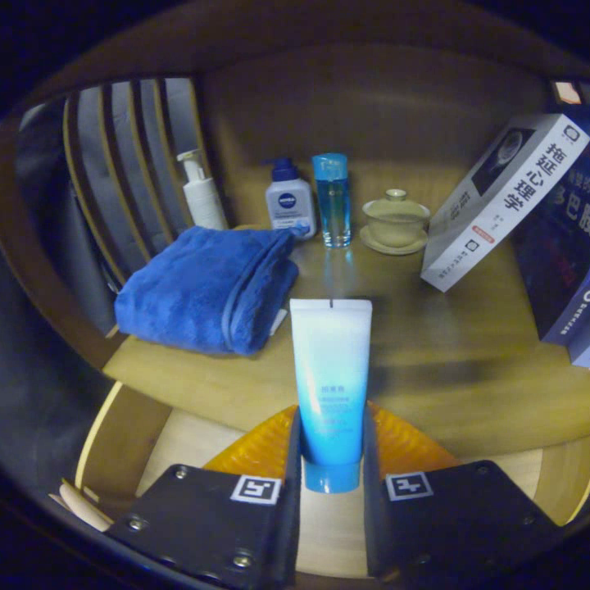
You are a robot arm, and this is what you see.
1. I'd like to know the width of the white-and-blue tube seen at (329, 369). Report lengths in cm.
3.2 centimeters.
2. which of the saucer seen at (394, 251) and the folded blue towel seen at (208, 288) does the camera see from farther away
The saucer.
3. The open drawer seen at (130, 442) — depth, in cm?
20.6 centimeters.
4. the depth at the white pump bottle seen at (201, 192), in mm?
290 millimeters.
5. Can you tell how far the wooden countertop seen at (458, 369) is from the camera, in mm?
195 millimeters.
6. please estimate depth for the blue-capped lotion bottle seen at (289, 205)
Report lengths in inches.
12.4 inches.
